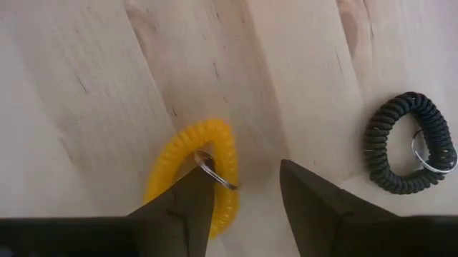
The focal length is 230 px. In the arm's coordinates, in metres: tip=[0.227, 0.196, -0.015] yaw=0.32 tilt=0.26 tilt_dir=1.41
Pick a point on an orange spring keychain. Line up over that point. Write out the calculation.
Orange spring keychain: pixel (226, 158)
Where the gripper would land: (247, 166)
Offset right in the picture ≈ -0.011 m
Offset up in the picture ≈ 0.007 m
Picture right, in the arm's axes = (cos(yaw), sin(yaw)) = (cos(0.32), sin(0.32)) = (0.949, 0.315)
Picture up, in the arm's axes = (-sin(yaw), cos(yaw)) = (-0.315, 0.949)
Move = offset right · picture right + offset up · picture up = -0.011 · (0.949, 0.315) + 0.007 · (-0.315, 0.949) = (-0.013, 0.003) m
Goal = tip + move = (0.227, 0.196) + (-0.013, 0.003) = (0.214, 0.199) m
Length of the move = √((-0.013)² + 0.003²) = 0.013 m
Lined up to begin with (within 0.02 m)? 0.013 < 0.02, so yes
